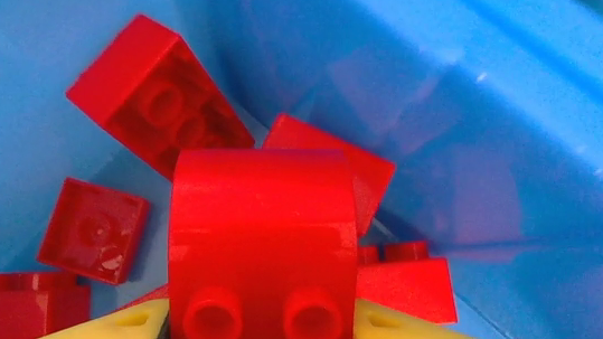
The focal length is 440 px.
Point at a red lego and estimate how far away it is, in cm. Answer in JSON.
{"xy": [147, 91], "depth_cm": 11.8}
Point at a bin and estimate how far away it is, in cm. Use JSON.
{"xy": [365, 12], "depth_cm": 6.8}
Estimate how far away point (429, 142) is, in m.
0.086
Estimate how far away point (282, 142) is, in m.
0.110
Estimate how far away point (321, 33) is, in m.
0.084
